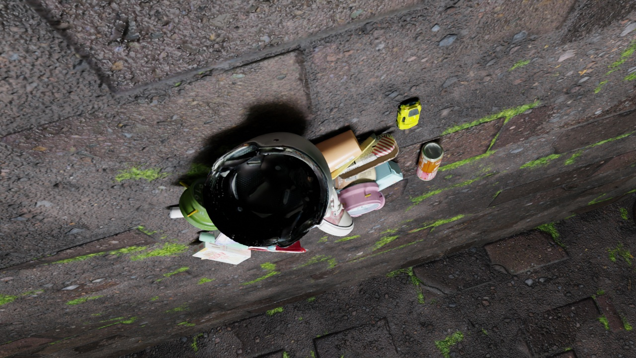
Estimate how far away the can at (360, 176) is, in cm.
116.9
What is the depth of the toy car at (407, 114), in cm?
99.5
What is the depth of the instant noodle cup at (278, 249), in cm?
140.2
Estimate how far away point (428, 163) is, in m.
1.22
